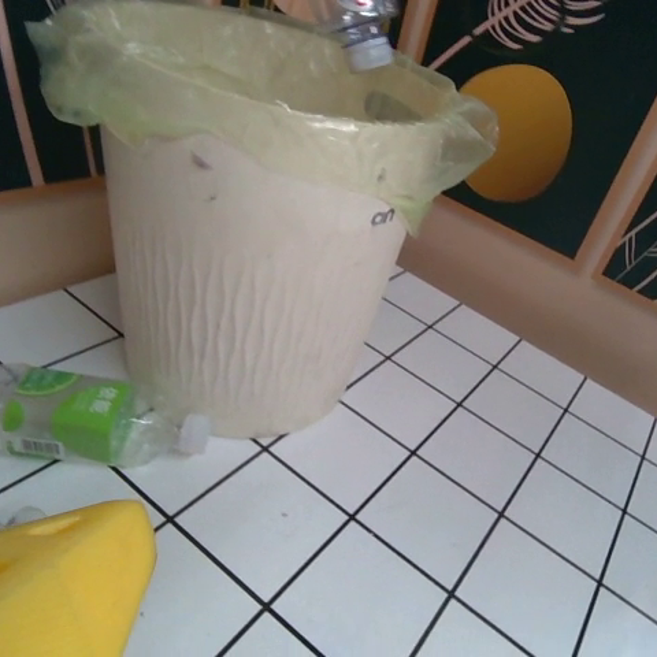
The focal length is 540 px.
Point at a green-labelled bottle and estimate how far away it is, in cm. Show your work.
Position in the image: (71, 418)
Endpoints: (86, 458), (94, 377)
Span in pixels = √((94 - 86)² + (458 - 377)²) = 81 px
Actual span ≈ 6.2 cm
Depth = focal length · actual span / span in pixels = 540 · 6.2 / 81 = 41.3 cm
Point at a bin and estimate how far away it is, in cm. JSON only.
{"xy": [236, 274], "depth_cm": 36.7}
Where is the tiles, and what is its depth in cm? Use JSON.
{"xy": [414, 589], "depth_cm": 41.6}
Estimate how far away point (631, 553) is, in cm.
50.5
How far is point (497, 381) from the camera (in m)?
0.66
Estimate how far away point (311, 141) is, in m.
0.31
